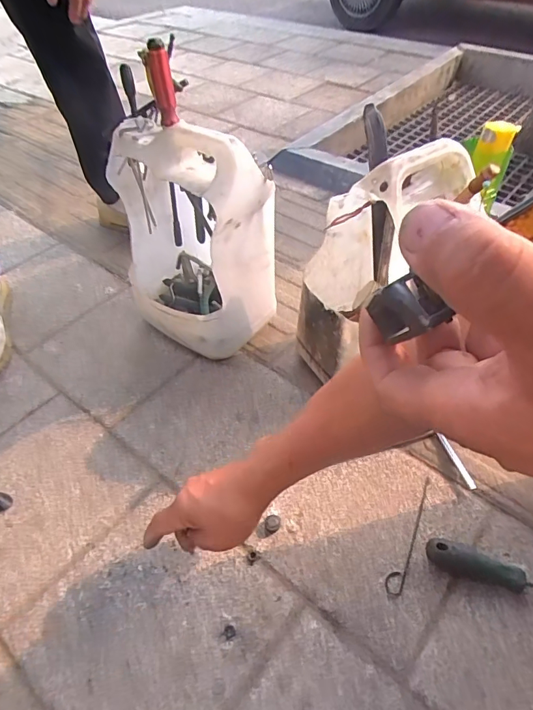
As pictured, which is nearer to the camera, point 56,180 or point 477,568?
point 477,568

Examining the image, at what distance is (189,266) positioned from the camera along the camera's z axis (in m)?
0.834

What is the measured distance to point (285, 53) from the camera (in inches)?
73.81

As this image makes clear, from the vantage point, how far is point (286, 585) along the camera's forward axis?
54.8 centimetres

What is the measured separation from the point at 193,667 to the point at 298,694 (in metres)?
0.114

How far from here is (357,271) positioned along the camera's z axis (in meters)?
0.774

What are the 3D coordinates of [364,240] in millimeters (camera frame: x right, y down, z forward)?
(159, -186, 741)

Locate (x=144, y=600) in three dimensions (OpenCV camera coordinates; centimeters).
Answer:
(-14.3, 28.9, 53.8)

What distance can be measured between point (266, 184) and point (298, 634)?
1.840 feet

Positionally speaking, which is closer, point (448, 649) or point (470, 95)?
point (448, 649)

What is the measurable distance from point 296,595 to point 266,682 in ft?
0.300

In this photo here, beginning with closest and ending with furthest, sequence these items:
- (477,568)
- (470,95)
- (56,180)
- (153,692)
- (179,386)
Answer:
(153,692) → (477,568) → (179,386) → (56,180) → (470,95)

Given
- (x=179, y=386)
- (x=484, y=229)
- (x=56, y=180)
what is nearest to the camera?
(x=484, y=229)

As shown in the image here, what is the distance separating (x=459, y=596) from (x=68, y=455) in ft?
1.800

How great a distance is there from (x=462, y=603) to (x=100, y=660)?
1.347ft

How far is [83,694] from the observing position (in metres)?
0.480

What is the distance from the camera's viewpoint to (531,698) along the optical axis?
0.463 m

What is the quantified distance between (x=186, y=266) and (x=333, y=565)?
54.8cm

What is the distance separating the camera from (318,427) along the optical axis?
0.409 meters

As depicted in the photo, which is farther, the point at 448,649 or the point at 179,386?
the point at 179,386

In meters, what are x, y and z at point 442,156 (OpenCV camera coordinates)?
(0.216, -0.243, 0.561)

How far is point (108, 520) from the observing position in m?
0.606

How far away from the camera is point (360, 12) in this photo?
2344mm
